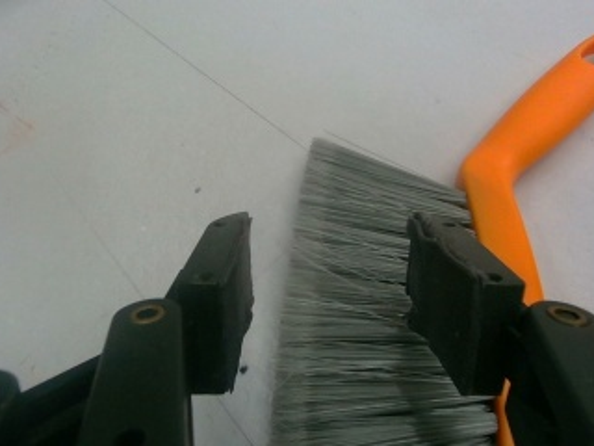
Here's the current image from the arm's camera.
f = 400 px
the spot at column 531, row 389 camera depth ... 6 cm
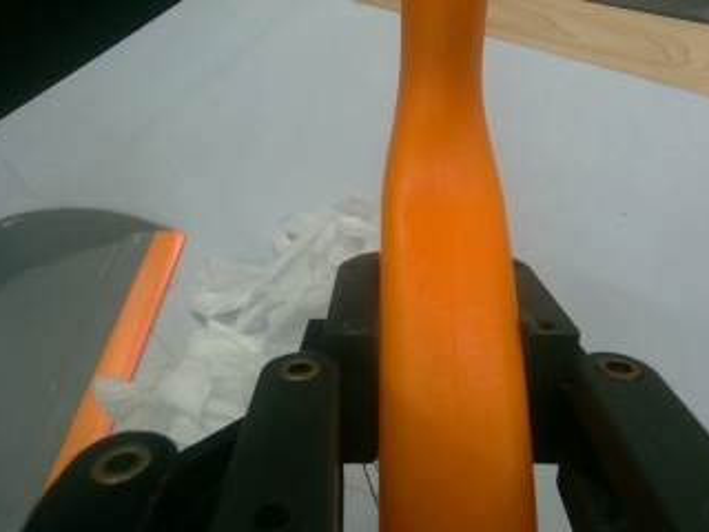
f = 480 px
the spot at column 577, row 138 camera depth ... 27 cm
